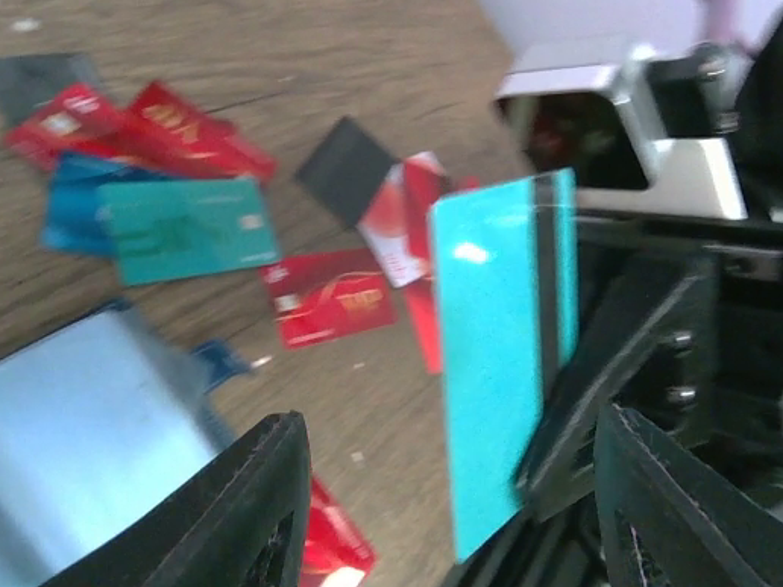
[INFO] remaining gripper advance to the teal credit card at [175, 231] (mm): 207
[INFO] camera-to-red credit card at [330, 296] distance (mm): 360
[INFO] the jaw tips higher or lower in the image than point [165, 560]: higher
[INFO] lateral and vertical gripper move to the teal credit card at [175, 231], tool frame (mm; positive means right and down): -143, 59
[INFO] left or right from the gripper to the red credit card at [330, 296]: left
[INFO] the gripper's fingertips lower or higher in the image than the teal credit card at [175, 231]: lower
